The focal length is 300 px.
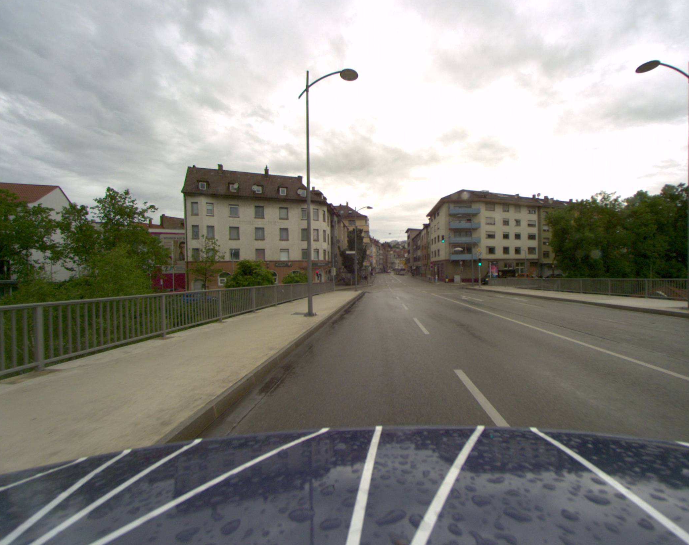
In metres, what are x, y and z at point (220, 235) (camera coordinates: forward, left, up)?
(44.42, 16.90, 5.07)

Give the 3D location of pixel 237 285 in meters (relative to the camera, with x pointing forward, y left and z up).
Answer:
(30.18, 10.01, -1.29)

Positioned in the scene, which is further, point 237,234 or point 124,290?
point 237,234

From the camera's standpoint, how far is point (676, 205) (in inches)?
1720

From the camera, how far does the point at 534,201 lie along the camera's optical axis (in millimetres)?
67323

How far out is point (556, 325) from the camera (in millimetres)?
10683

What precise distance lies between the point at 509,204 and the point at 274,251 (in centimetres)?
4661

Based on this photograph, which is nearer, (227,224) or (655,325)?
(655,325)

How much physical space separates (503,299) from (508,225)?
4253 centimetres

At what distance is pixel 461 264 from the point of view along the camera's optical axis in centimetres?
5654

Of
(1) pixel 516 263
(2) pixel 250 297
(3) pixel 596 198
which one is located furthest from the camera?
(1) pixel 516 263

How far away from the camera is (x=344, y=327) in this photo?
9873mm

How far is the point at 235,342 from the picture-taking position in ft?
24.5

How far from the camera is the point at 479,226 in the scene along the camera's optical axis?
56839 mm

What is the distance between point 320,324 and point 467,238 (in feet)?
178

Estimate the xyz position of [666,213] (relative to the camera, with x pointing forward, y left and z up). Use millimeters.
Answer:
(43291, -52405, 9625)

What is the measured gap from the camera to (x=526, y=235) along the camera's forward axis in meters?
60.1

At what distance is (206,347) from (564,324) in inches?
485

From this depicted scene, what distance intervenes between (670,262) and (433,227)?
44292mm

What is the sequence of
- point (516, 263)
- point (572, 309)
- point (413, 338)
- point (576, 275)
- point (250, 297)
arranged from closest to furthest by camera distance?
point (413, 338) → point (250, 297) → point (572, 309) → point (576, 275) → point (516, 263)

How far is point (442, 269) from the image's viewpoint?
2434 inches

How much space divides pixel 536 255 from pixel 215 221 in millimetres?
61784

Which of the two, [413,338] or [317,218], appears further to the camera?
[317,218]
